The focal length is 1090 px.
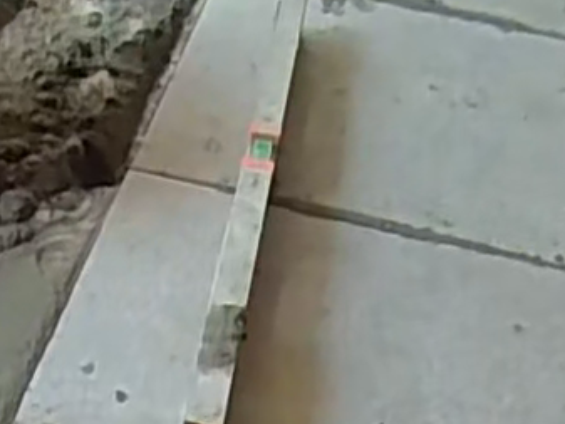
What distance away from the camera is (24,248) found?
83.3cm

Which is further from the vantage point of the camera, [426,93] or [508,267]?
[426,93]

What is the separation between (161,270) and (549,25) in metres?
0.63

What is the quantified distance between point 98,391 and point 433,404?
23.5 centimetres

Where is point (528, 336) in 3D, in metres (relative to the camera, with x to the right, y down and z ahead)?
(0.189, 0.095, 0.841)

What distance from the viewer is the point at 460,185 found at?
979 millimetres

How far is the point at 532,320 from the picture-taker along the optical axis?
0.86 m

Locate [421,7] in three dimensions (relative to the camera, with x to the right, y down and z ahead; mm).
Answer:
(157, -231, 1239)

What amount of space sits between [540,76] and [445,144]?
0.19m

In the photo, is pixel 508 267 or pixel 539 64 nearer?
pixel 508 267

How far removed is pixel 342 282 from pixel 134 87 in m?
0.30

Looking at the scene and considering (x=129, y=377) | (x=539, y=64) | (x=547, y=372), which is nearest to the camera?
(x=129, y=377)

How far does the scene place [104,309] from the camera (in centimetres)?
78.9

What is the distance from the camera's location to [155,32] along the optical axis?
1.10m

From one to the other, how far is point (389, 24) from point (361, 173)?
0.894ft

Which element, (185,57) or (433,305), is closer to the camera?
(433,305)

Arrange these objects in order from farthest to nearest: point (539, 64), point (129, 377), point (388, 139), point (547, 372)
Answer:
point (539, 64), point (388, 139), point (547, 372), point (129, 377)

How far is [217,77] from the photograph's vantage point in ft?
3.48

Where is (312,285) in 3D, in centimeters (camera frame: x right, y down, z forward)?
(2.3, 5.7, 84.5)

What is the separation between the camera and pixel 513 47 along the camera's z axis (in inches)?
46.50

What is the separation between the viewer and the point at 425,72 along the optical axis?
3.675ft

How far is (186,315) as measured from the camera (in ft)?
2.61

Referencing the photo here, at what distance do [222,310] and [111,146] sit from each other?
286mm
